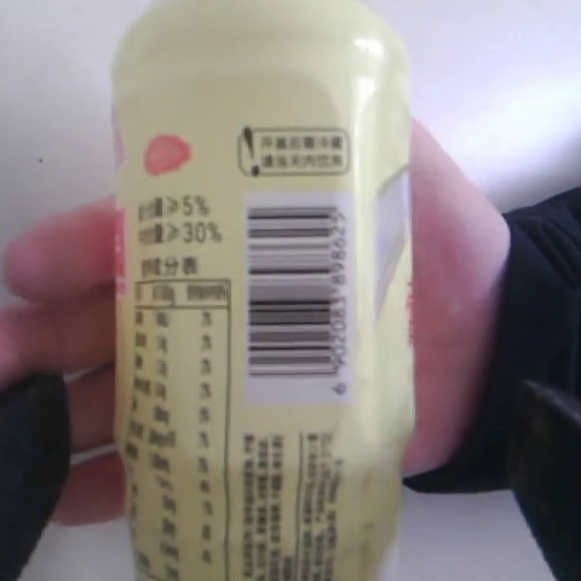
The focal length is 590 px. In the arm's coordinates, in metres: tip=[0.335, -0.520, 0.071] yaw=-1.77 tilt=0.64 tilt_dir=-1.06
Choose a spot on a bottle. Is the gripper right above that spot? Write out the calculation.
Bottle: at (265, 412)
Going straight down, the gripper lands at: (300, 422)
Error right in the picture ≈ -0.020 m
Error up in the picture ≈ 0.008 m
Picture right, in the arm's axes = (cos(yaw), sin(yaw)) = (cos(-1.77), sin(-1.77)) = (-0.198, -0.980)
Picture up, in the arm's axes = (-sin(yaw), cos(yaw)) = (0.980, -0.198)
Move = error right * picture right + error up * picture up = -0.020 * (-0.198, -0.980) + 0.008 * (0.980, -0.198) = (0.012, 0.018) m
New position = tip + move = (0.335, -0.520) + (0.012, 0.018) = (0.347, -0.502) m
Length of the move = sqrt(0.012^2 + 0.018^2) = 0.022 m
Lined up (within 0.02 m)? 0.022 >= 0.02, so no
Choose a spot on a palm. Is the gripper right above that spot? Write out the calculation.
Palm: at (58, 265)
Going straight down, the gripper lands at: (300, 422)
Error right in the picture ≈ -0.043 m
Error up in the picture ≈ 0.032 m
Picture right, in the arm's axes = (cos(yaw), sin(yaw)) = (cos(-1.77), sin(-1.77)) = (-0.198, -0.980)
Picture up, in the arm's axes = (-sin(yaw), cos(yaw)) = (0.980, -0.198)
Move = error right * picture right + error up * picture up = -0.043 * (-0.198, -0.980) + 0.032 * (0.980, -0.198) = (0.040, 0.036) m
New position = tip + move = (0.335, -0.520) + (0.040, 0.036) = (0.375, -0.484) m
Length of the move = sqrt(0.040^2 + 0.036^2) = 0.054 m
Lined up (within 0.02 m)? 0.054 >= 0.02, so no
